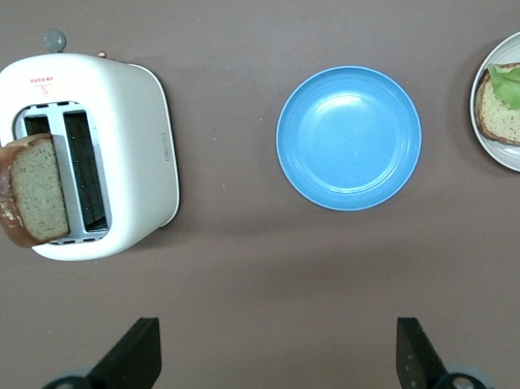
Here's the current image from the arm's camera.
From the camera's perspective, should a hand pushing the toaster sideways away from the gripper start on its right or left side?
Right
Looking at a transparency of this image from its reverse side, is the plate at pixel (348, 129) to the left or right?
Left
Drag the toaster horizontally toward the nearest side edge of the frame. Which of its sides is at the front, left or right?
Left
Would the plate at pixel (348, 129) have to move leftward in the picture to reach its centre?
Yes
